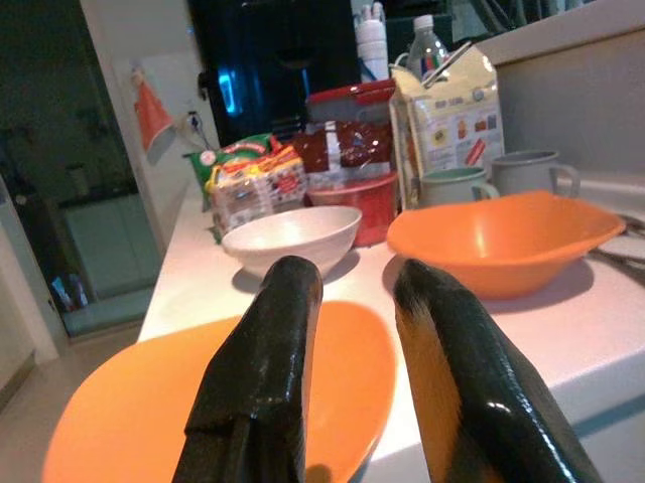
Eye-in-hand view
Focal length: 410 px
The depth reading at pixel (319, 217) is 51.6 cm.
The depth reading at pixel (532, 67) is 53.5 cm.
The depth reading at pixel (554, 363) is 25.8 cm.
